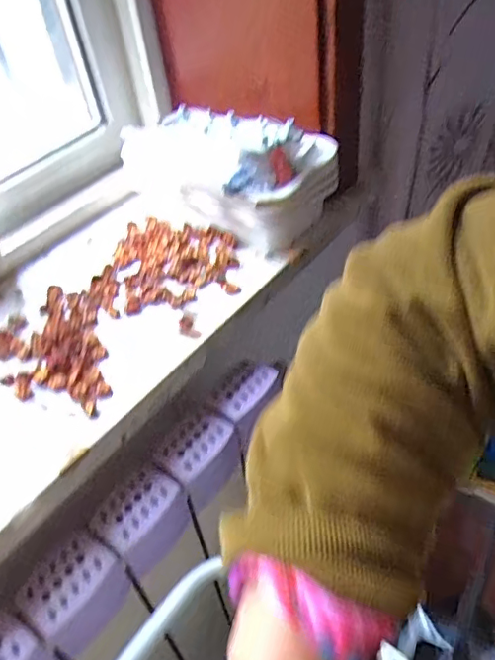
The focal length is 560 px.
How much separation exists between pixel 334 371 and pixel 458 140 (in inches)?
29.14

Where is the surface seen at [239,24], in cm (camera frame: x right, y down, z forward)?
(-0.9, -33.6, 61.4)

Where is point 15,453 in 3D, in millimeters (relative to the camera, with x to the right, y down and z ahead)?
(-198, 105, 477)

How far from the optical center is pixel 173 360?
533 millimetres

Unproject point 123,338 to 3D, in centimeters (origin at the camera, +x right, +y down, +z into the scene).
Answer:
(-12.4, 0.8, 55.4)

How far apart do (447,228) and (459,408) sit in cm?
8.1

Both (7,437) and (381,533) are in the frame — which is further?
(7,437)

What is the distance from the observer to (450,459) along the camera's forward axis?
24.2 centimetres

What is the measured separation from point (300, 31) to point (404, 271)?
0.419 m

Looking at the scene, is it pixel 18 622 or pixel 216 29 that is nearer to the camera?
pixel 18 622

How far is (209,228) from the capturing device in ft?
2.170

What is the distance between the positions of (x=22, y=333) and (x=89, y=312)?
6.9 cm

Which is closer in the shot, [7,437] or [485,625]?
[7,437]

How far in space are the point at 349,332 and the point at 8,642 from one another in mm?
369

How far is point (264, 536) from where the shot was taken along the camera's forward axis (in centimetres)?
22.0

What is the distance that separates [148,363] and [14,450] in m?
0.138

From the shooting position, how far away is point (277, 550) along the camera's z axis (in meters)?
0.213

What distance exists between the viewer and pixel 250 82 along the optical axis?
25.87 inches

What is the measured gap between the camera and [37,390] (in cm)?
51.6

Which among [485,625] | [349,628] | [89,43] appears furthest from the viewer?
[485,625]

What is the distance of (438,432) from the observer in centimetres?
23.9

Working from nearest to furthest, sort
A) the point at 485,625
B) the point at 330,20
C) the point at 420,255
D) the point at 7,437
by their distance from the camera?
the point at 420,255 < the point at 7,437 < the point at 330,20 < the point at 485,625

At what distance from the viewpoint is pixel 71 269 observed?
64.9cm
